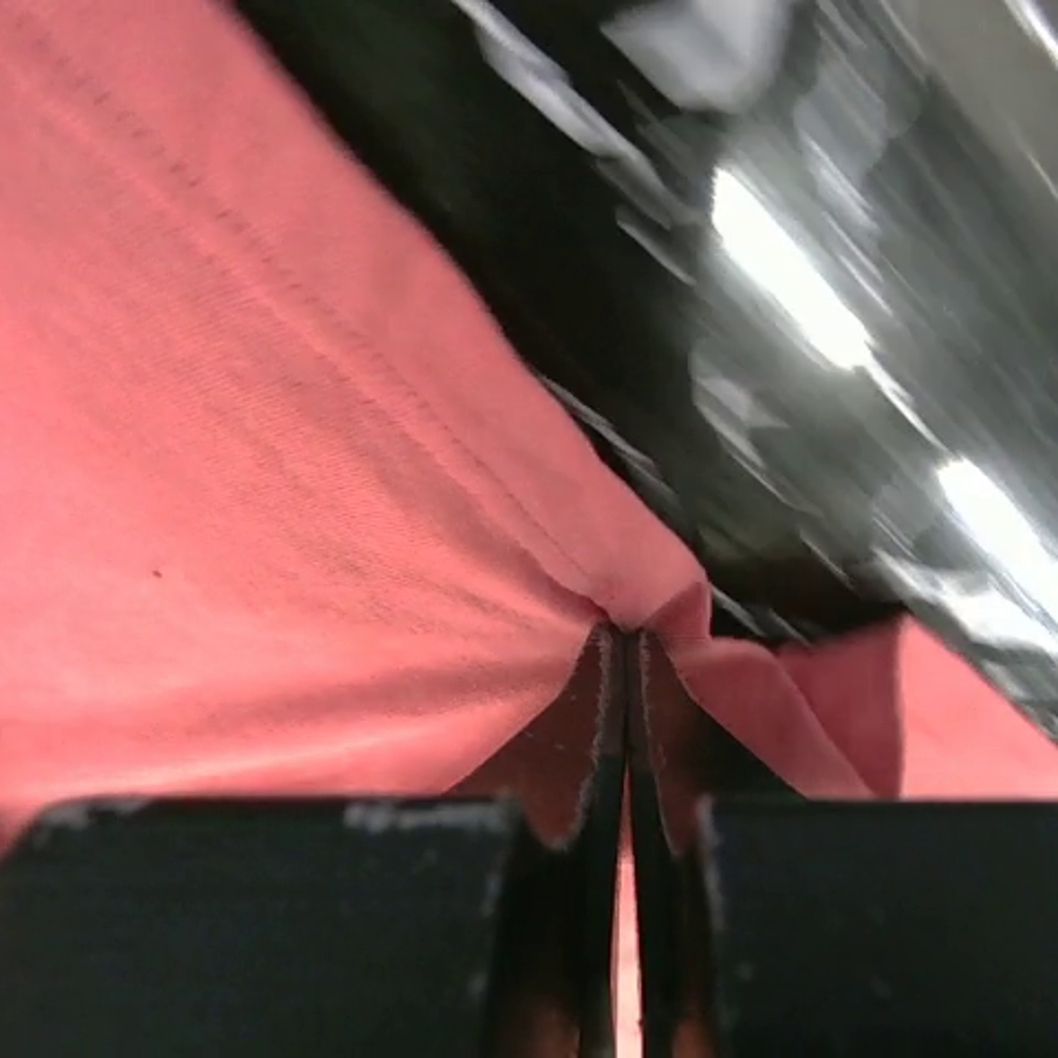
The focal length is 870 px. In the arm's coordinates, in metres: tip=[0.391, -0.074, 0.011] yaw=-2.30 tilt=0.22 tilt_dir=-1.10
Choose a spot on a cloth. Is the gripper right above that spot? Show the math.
Cloth: pixel (265, 530)
Spot straight below the gripper: (623, 635)
Gap right in the picture: about -0.052 m
Gap up in the picture: about 0.031 m
Picture right, in the arm's axes = (cos(yaw), sin(yaw)) = (cos(-2.30), sin(-2.30)) = (-0.666, -0.746)
Picture up, in the arm's axes = (-sin(yaw), cos(yaw)) = (0.746, -0.666)
Move = gap right * picture right + gap up * picture up = -0.052 * (-0.666, -0.746) + 0.031 * (0.746, -0.666) = (0.058, 0.018) m
Target = tip + move = (0.391, -0.074) + (0.058, 0.018) = (0.449, -0.056) m
Distance to move = sqrt(0.058^2 + 0.018^2) = 0.061 m
Lined up (within 0.02 m)? 0.061 >= 0.02, so no
